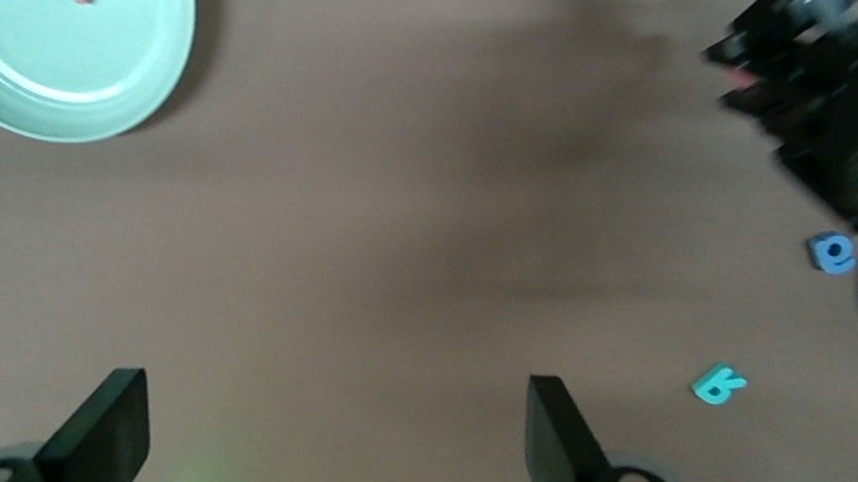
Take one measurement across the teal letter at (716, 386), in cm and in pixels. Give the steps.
Real span ≈ 3.6 cm
Edge pixels: (700, 400), (735, 371)
Span in the image = √((735 - 700)² + (400 - 371)²) = 45 px
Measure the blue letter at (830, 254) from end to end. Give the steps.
Real span ≈ 2.9 cm
Edge pixels: (812, 260), (853, 247)
Span in the image = √((853 - 812)² + (260 - 247)²) = 43 px
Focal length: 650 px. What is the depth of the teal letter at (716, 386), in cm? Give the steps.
Depth = focal length × real span / span in the image = 650 × 3.6 / 45 = 52.0 cm
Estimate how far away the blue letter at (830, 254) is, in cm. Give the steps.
Depth = focal length × real span / span in the image = 650 × 2.9 / 43 = 43.8 cm
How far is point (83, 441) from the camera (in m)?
0.117
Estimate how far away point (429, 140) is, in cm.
45.9
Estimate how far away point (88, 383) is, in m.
0.550
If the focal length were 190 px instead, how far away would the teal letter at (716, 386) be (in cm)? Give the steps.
Depth = focal length × real span / span in the image = 190 × 3.6 / 45 = 15.2 cm
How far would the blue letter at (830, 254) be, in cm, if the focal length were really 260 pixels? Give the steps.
Depth = focal length × real span / span in the image = 260 × 2.9 / 43 = 17.5 cm
